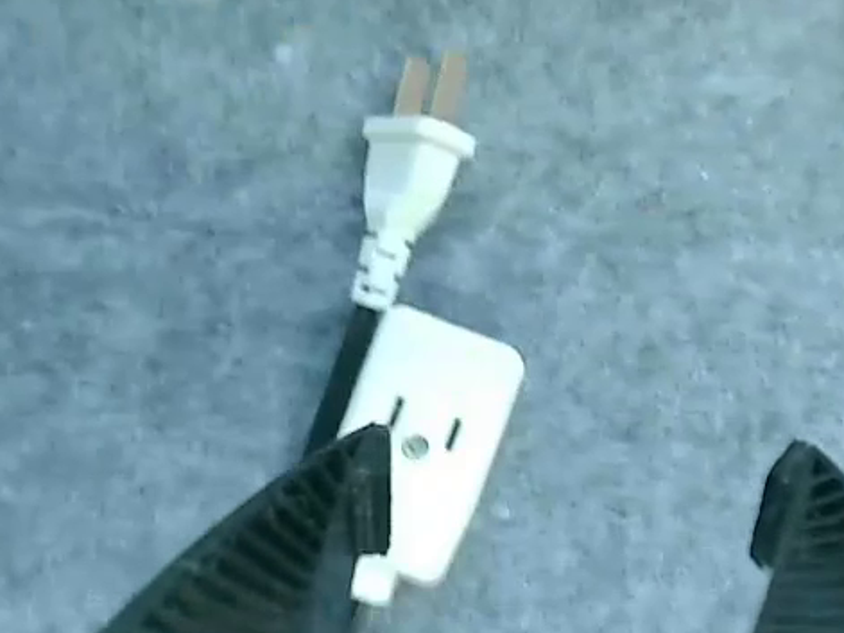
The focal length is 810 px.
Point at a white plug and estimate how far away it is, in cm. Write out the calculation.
Pixel: (439, 381)
Endpoints: (358, 600), (461, 327)
Apparent span = √((461 − 358)² + (600 − 327)²) = 292 px
True span ≈ 5.9 cm
Distance = focal length × true span / apparent span = 810 × 5.9 / 292 = 16.4 cm
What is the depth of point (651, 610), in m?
0.18
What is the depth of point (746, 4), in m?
0.18
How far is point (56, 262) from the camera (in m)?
0.17
